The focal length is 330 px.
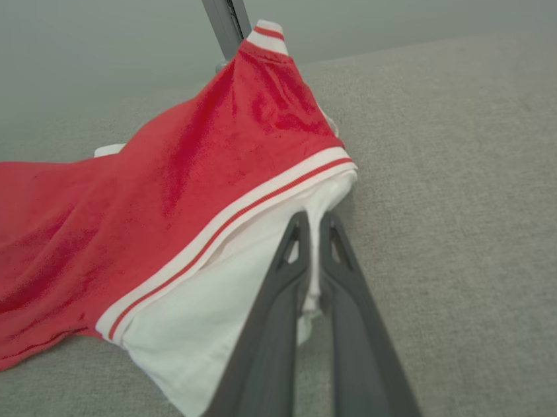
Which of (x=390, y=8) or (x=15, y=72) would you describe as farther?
(x=15, y=72)

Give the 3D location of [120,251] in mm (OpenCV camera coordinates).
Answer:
(-80, 22, 176)

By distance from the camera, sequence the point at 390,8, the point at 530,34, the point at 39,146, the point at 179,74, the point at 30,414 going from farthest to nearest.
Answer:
the point at 179,74 > the point at 390,8 > the point at 39,146 > the point at 530,34 > the point at 30,414

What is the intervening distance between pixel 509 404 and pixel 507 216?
0.092 meters

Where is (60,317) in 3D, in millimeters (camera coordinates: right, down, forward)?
(-111, 56, 177)

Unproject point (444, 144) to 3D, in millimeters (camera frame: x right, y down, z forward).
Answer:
(108, -42, 199)

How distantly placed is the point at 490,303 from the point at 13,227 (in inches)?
10.12

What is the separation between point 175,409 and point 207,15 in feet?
1.843

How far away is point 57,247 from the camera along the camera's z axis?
6.95 inches

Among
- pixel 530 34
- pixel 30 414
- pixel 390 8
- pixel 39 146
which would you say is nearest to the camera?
pixel 30 414

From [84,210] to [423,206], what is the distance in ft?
0.597

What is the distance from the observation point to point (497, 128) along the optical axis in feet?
0.646

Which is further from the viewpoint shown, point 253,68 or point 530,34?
point 530,34

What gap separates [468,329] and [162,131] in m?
0.188

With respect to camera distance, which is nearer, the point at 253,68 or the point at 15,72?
the point at 253,68

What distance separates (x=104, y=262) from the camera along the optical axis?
17.5 centimetres

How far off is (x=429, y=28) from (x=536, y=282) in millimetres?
523

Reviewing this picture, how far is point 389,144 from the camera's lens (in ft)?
0.687

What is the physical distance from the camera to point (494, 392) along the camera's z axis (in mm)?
119

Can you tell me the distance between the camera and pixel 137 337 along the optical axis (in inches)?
5.52

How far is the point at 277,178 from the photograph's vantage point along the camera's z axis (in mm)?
170

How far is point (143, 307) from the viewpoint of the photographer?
153 millimetres

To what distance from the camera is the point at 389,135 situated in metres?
0.214
